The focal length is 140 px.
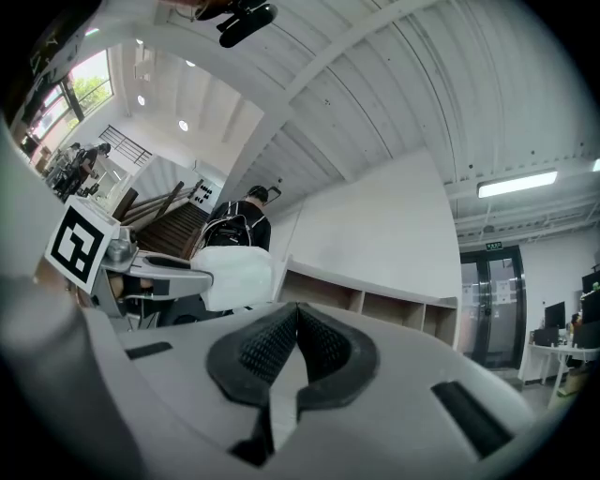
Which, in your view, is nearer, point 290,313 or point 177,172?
point 290,313

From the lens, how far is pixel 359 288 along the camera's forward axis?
19.25 inches

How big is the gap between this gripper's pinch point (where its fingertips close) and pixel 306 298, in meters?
0.539

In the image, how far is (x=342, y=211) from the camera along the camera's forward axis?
1.595 metres

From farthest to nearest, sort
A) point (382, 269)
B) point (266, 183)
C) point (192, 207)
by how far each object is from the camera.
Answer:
point (192, 207)
point (266, 183)
point (382, 269)

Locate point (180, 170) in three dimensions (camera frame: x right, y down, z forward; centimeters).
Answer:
(-321.7, -174.0, 290.2)

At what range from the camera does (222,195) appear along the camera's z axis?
10.329ft

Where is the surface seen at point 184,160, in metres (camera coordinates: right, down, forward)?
(-3.428, -2.189, 3.168)

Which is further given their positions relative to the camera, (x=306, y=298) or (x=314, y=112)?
(x=314, y=112)

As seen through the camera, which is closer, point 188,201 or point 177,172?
point 177,172

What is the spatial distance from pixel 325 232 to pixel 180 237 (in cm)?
382.3

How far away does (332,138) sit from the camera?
4.750 ft

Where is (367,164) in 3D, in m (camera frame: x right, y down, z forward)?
(0.844, -0.902, 1.600)

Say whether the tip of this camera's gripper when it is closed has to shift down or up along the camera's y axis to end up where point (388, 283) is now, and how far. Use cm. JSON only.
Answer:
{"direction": "down", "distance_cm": 28.5}

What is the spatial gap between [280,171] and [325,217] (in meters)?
1.106

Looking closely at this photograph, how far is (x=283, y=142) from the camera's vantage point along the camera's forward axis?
1684mm

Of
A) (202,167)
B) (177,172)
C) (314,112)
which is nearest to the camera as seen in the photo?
(314,112)

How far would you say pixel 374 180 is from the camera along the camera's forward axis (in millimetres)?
1437

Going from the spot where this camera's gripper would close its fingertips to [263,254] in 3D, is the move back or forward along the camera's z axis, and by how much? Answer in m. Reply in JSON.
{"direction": "forward", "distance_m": 0.104}

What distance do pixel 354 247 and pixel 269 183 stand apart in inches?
77.02

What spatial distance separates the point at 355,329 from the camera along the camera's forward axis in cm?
6.7

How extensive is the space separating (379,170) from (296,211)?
1.481 metres

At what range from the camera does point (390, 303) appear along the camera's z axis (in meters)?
0.577

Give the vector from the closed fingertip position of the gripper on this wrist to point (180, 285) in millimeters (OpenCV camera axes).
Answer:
(-123, 2, 15)

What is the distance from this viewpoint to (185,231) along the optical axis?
339.3 centimetres

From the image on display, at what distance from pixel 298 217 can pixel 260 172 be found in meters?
1.044

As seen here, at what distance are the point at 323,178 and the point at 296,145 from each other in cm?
63.2
